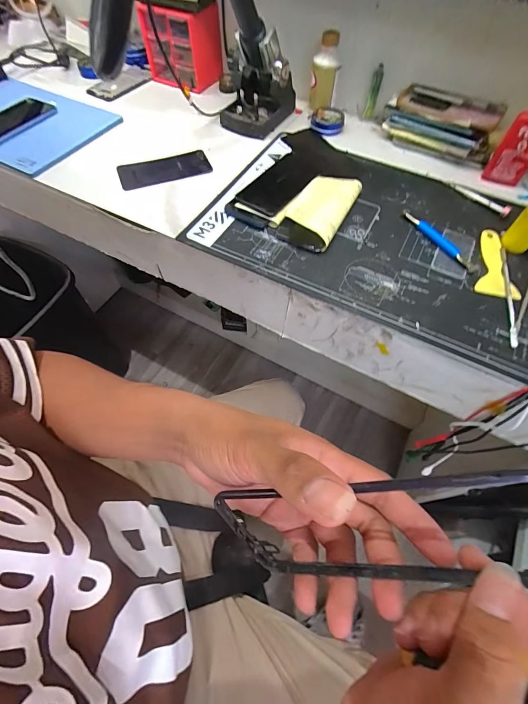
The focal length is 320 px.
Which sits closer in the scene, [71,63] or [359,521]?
[359,521]

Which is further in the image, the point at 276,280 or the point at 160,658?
the point at 276,280

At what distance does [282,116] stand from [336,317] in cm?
46.3

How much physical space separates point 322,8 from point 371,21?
0.18 m

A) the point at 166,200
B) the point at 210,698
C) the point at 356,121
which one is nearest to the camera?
the point at 210,698

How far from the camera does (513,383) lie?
1.201 ft

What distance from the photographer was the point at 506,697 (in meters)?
0.12

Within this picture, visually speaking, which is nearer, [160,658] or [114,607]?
[114,607]

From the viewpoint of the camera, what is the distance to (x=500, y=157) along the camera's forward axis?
0.51 m

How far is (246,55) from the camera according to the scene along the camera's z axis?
1.805ft

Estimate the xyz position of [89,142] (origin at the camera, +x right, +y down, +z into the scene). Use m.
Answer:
(-0.299, -0.360, 0.555)

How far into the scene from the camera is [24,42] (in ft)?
2.18

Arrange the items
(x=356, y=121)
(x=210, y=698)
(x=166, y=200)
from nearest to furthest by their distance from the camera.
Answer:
(x=210, y=698)
(x=166, y=200)
(x=356, y=121)

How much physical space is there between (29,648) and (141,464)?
30.0cm

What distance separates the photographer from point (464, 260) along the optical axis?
443 mm

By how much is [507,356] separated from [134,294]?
4.080 feet

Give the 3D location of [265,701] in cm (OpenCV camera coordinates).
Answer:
(0.2, 38.3, 35.4)

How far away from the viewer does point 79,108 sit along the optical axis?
579 mm

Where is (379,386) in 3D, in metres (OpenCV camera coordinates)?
(0.412, 0.124, 1.149)

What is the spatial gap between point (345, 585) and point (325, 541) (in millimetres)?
29

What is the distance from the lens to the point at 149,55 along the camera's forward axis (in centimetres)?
63.3

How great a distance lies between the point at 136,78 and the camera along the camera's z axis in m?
0.65

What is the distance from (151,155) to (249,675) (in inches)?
30.47
